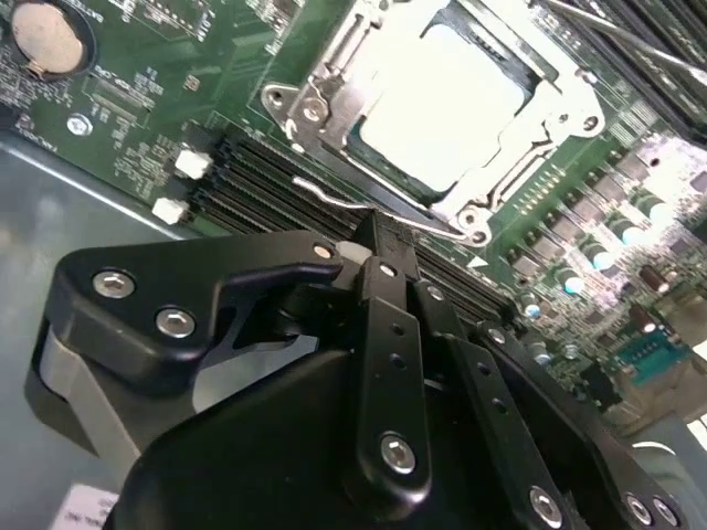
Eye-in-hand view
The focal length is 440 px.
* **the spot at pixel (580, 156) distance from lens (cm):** 16
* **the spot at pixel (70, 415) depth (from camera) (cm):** 8
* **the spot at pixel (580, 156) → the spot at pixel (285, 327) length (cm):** 13
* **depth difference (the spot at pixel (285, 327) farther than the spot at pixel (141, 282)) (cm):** 3
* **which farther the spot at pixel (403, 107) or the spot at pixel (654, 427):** spot at pixel (654, 427)
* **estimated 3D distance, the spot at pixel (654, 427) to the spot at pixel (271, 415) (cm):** 20
